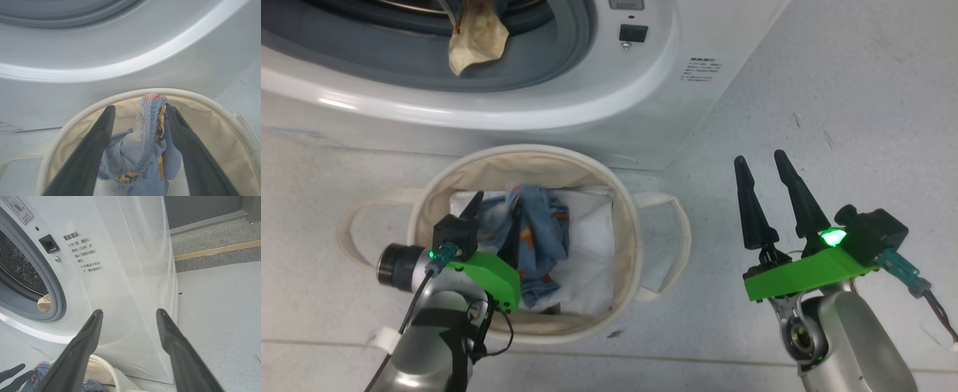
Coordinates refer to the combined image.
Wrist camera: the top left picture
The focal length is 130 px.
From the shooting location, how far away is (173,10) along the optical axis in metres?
0.144

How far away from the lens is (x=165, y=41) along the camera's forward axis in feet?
0.584

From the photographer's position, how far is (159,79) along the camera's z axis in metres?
0.214

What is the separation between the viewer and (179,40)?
172 mm

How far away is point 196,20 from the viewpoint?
151 millimetres

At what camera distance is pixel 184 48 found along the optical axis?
17.1 cm

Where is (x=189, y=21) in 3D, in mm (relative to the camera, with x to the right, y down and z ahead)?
(72, -94, 154)

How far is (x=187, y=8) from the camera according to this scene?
0.141m

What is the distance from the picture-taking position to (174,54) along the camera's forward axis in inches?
7.03

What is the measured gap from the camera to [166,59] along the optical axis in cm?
18.2
